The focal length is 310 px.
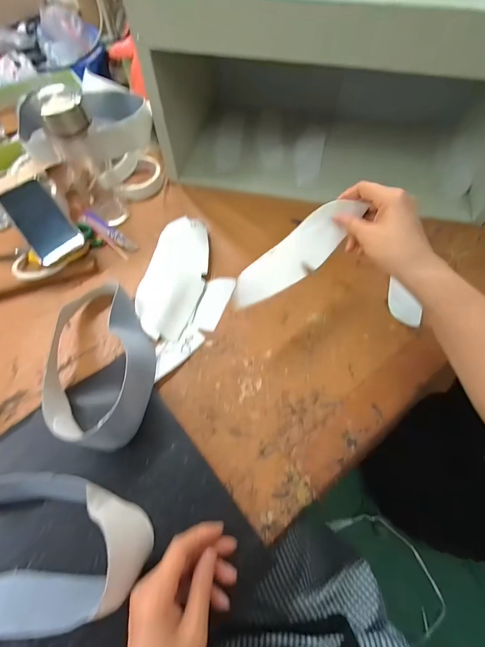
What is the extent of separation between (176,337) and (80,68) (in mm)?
686

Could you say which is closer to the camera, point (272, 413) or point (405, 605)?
point (272, 413)

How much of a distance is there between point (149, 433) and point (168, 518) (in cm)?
9.5

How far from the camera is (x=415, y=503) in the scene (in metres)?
0.960

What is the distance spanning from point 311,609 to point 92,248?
0.609 meters

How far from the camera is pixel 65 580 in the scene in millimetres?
308

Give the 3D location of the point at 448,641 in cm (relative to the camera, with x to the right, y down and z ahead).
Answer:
(53.1, 82.1, 79.3)

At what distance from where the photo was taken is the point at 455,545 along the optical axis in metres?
0.865

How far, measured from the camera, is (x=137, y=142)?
577 millimetres

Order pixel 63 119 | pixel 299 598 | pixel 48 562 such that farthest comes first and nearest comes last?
pixel 63 119, pixel 299 598, pixel 48 562

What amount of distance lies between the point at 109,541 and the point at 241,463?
0.158 meters

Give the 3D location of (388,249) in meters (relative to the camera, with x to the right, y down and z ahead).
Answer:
(0.152, -0.077, 0.320)

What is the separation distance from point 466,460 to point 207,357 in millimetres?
867

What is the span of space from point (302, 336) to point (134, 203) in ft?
1.341

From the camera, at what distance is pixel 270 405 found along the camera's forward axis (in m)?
0.413

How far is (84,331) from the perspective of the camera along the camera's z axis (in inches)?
18.33

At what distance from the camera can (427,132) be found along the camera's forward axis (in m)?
0.711

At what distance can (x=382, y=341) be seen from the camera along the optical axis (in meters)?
0.451

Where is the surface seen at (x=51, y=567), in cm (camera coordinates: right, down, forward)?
(-19.9, 25.3, 31.8)

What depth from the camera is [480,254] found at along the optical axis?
523 millimetres

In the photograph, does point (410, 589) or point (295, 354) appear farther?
point (410, 589)

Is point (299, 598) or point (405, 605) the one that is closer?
point (299, 598)

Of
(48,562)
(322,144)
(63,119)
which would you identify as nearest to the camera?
(48,562)
